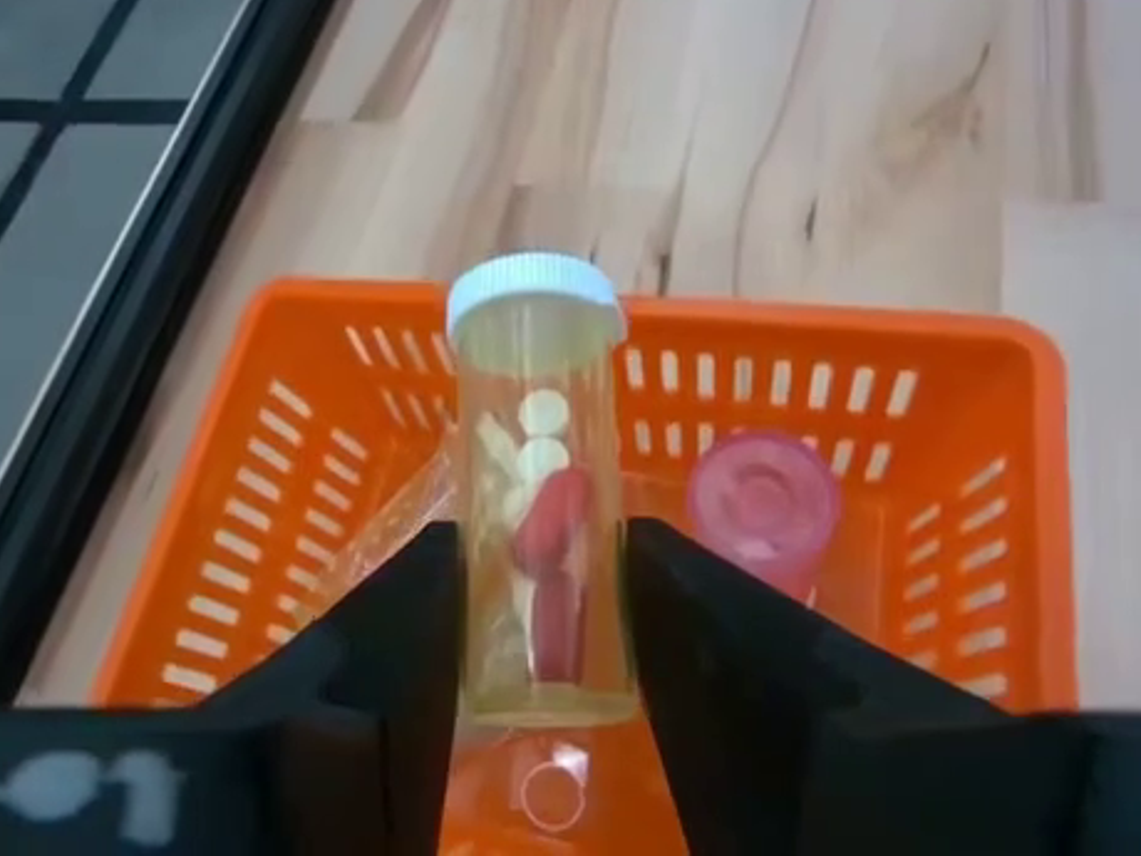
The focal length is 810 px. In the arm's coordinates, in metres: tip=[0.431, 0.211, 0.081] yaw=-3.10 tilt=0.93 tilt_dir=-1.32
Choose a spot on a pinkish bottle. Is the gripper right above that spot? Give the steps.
Pinkish bottle: pixel (767, 494)
Where the gripper would land: (554, 557)
Gap right in the image ≈ 0.031 m
Gap up in the image ≈ 0.013 m
Image right, in the arm's axes = (cos(yaw), sin(yaw)) = (cos(-3.10), sin(-3.10)) = (-0.999, -0.042)
Image up, in the arm's axes = (-sin(yaw), cos(yaw)) = (0.042, -0.999)
Move = gap right · image right + gap up · image up = 0.031 · (-0.999, -0.042) + 0.013 · (0.042, -0.999) = (-0.030, -0.014) m
New position = tip + move = (0.431, 0.211) + (-0.030, -0.014) = (0.401, 0.197) m
Distance to move = √((-0.030)² + (-0.014)²) = 0.033 m
Lined up (within 0.02 m)? 0.033 ≥ 0.02, so no
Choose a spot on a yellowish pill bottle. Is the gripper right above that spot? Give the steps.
Yellowish pill bottle: pixel (539, 460)
Where the gripper would land: (554, 557)
Gap right in the image ≈ 0.002 m
Gap up in the image ≈ 0.006 m
Image right, in the arm's axes = (cos(yaw), sin(yaw)) = (cos(-3.10), sin(-3.10)) = (-0.999, -0.042)
Image up, in the arm's axes = (-sin(yaw), cos(yaw)) = (0.042, -0.999)
Move = gap right · image right + gap up · image up = 0.002 · (-0.999, -0.042) + 0.006 · (0.042, -0.999) = (-0.002, -0.006) m
New position = tip + move = (0.431, 0.211) + (-0.002, -0.006) = (0.429, 0.205) m
Distance to move = √((-0.002)² + (-0.006)²) = 0.006 m
Lined up (within 0.02 m)? 0.006 < 0.02, so yes
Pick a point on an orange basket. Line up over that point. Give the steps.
Orange basket: pixel (921, 358)
Where the gripper would land: (554, 557)
Gap right in the image ≈ 0.061 m
Gap up in the image ≈ 0.038 m
Image right, in the arm's axes = (cos(yaw), sin(yaw)) = (cos(-3.10), sin(-3.10)) = (-0.999, -0.042)
Image up, in the arm's axes = (-sin(yaw), cos(yaw)) = (0.042, -0.999)
Move = gap right · image right + gap up · image up = 0.061 · (-0.999, -0.042) + 0.038 · (0.042, -0.999) = (-0.059, -0.041) m
New position = tip + move = (0.431, 0.211) + (-0.059, -0.041) = (0.372, 0.170) m
Distance to move = √((-0.059)² + (-0.041)²) = 0.072 m
Lined up to begin with (within 0.02 m)? 0.072 ≥ 0.02, so no
